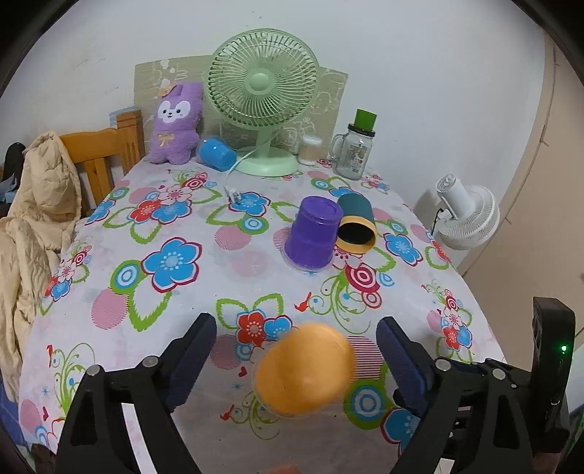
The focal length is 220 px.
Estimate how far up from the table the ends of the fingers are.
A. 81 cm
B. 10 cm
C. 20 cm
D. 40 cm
B.

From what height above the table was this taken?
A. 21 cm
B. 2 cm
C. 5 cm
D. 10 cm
A.

